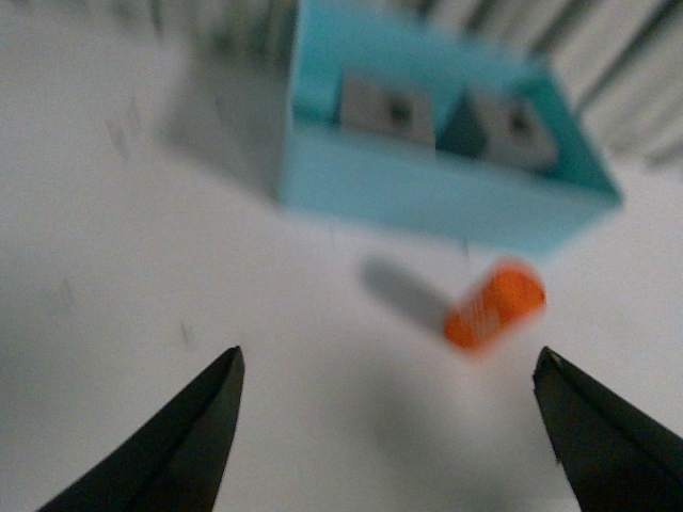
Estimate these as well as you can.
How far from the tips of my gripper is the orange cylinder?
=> 24.8 cm
